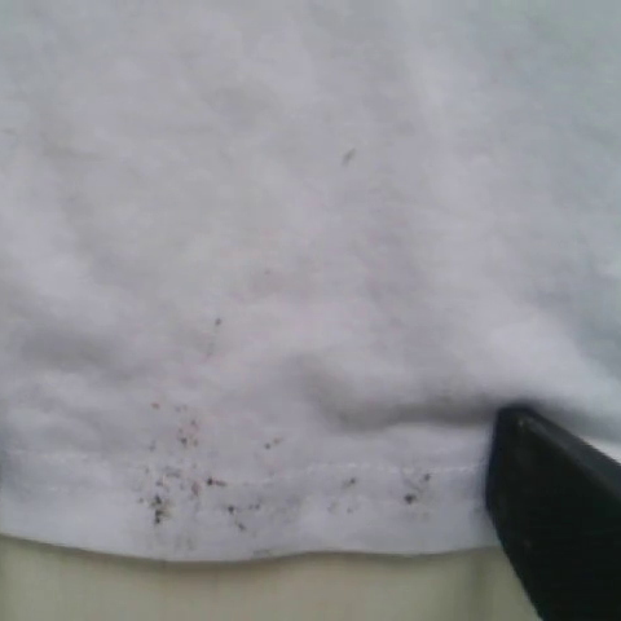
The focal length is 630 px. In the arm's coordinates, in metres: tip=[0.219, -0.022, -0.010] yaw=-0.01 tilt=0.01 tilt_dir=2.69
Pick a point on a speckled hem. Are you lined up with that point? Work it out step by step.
Speckled hem: at (241, 497)
Spot straight below the gripper: (246, 451)
Error right in the picture ≈ -0.001 m
Error up in the picture ≈ -0.009 m
Picture right, in the arm's axes = (cos(yaw), sin(yaw)) = (cos(-0.01), sin(-0.01)) = (1.000, -0.010)
Picture up, in the arm's axes = (-sin(yaw), cos(yaw)) = (0.010, 1.000)
Move = error right × picture right + error up × picture up = -0.001 × (1.000, -0.010) + (-0.009) × (0.010, 1.000) = (-0.001, -0.009) m
Goal = tip + move = (0.219, -0.022) + (-0.001, -0.009) = (0.218, -0.031) m
Length of the move = √((-0.001)² + (-0.009)²) = 0.009 m
Lined up (within 0.02 m)? 0.009 < 0.02, so yes
